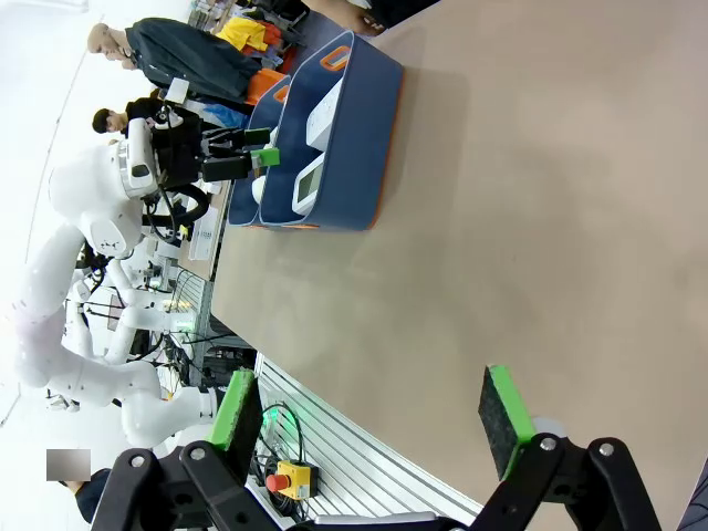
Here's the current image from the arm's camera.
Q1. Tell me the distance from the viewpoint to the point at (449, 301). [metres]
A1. Approx. 0.395m

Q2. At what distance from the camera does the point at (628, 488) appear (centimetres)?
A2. Approx. 7.0cm

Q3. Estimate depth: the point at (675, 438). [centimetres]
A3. Approx. 19.3cm

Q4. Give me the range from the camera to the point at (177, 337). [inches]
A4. Approx. 79.9in

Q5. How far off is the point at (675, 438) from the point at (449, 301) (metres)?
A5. Approx. 0.251m

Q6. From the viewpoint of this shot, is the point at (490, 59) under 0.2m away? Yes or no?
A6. No

